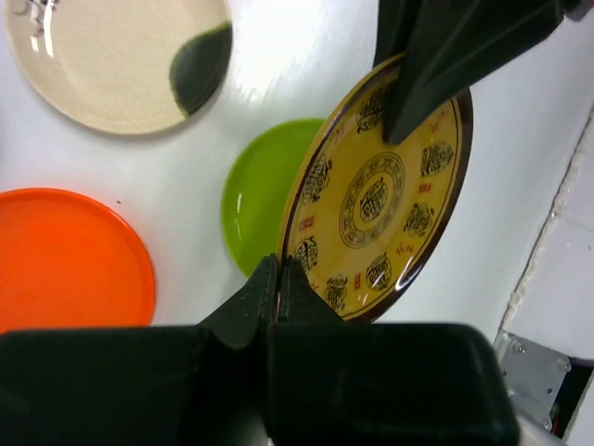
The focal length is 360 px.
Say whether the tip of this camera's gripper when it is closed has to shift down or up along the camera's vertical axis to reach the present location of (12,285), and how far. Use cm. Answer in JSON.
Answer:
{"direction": "down", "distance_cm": 2.8}

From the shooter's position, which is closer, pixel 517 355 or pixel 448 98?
pixel 448 98

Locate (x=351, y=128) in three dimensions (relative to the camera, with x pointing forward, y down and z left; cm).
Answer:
(15.1, -3.9, -2.1)

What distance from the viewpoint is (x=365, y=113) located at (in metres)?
0.151

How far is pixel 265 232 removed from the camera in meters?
0.300

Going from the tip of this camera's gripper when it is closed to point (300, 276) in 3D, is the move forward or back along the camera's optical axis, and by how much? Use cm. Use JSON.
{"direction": "back", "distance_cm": 2.7}

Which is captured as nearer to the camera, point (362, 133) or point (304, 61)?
point (362, 133)

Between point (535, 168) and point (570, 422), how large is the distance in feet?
0.892

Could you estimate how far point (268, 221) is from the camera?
29.9 centimetres

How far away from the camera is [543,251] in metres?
0.354

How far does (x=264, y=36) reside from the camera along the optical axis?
0.947 ft

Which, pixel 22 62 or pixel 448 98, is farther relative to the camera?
pixel 22 62

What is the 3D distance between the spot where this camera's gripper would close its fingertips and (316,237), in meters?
0.030

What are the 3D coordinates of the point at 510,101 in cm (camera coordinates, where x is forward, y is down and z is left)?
(33.6, -11.3, -19.5)

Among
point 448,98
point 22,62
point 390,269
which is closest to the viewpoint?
point 448,98

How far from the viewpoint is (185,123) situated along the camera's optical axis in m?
0.285

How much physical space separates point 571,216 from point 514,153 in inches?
3.51

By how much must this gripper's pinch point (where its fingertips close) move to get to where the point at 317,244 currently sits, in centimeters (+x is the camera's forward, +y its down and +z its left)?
(2.7, -0.8, -1.5)

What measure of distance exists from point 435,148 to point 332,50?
14.5cm

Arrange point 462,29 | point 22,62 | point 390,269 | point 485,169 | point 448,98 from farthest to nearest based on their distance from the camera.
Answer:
point 485,169
point 22,62
point 390,269
point 448,98
point 462,29

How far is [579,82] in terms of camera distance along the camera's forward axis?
349 mm

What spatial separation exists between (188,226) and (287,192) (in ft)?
0.275

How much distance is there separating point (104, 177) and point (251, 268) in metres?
0.133

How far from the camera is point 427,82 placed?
5.64 inches

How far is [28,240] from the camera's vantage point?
0.267 m

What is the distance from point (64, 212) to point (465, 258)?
0.342 m

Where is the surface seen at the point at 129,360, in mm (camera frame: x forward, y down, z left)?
(32, 12, 15)
